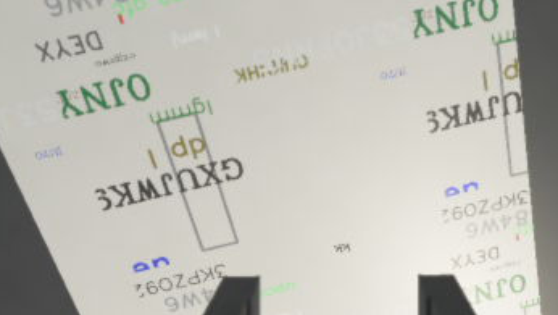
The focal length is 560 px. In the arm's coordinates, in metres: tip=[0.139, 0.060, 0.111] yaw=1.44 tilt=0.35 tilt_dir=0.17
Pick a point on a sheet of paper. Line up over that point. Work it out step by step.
Sheet of paper: at (244, 44)
Going straight down, the gripper lands at: (313, 141)
Gap right in the image ≈ -0.026 m
Gap up in the image ≈ 0.043 m
Image right, in the arm's axes = (cos(yaw), sin(yaw)) = (cos(1.44), sin(1.44)) = (0.130, 0.991)
Image up, in the arm's axes = (-sin(yaw), cos(yaw)) = (-0.991, 0.130)
Move = gap right * image right + gap up * image up = -0.026 * (0.130, 0.991) + 0.043 * (-0.991, 0.130) = (-0.046, -0.020) m
New position = tip + move = (0.139, 0.060) + (-0.046, -0.020) = (0.093, 0.040) m
Length of the move = sqrt((-0.046)^2 + (-0.020)^2) = 0.050 m
Lined up before moving (within 0.02 m)? 0.050 >= 0.02, so no
